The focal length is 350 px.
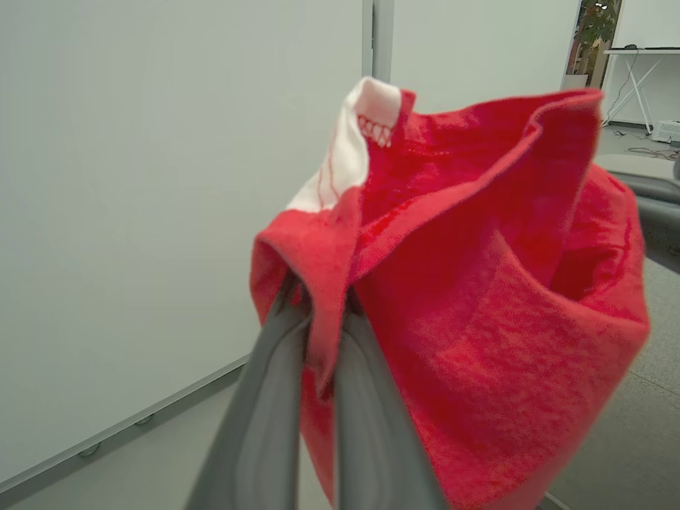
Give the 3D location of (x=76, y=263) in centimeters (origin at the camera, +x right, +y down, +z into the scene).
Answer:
(-37.7, 1.2, 45.3)

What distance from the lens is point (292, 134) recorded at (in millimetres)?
628

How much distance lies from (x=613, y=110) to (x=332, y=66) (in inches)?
150.30

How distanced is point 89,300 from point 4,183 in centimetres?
19.9

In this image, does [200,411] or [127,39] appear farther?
[200,411]

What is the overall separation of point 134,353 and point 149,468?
220 mm

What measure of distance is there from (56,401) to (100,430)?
110 mm

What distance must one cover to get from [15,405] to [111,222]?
0.32 metres

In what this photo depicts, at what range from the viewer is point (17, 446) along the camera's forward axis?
479mm

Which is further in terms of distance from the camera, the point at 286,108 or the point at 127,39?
the point at 286,108

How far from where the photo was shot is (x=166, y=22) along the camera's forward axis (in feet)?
1.38

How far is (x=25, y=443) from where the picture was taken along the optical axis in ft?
1.59

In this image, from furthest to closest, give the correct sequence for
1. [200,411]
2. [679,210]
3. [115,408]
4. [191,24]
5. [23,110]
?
1. [200,411]
2. [115,408]
3. [191,24]
4. [23,110]
5. [679,210]

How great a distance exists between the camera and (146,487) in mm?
563

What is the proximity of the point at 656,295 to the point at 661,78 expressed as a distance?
371.3 centimetres

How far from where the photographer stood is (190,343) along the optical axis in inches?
24.94

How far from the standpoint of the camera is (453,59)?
33.70 inches

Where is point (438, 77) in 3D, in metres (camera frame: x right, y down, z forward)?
(0.242, -0.435, 0.844)

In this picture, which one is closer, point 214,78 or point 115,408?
point 214,78

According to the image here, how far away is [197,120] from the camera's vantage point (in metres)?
0.50

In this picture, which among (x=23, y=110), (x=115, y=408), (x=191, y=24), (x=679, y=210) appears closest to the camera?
(x=679, y=210)

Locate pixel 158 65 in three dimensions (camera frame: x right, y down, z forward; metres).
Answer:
(-0.248, -0.261, 0.435)

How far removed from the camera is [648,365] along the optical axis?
391mm
